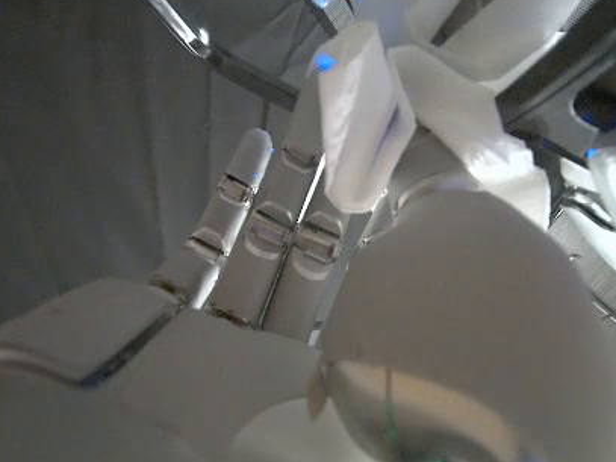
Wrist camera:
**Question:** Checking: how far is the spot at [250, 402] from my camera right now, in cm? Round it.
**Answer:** 6 cm.

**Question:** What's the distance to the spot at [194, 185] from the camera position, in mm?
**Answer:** 593 mm.

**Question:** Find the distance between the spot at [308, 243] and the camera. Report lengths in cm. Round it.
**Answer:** 12 cm.

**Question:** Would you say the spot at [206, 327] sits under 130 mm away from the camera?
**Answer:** Yes.

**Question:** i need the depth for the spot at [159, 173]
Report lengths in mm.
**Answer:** 565 mm.

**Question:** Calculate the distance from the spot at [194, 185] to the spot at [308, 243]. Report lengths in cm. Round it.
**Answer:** 52 cm.

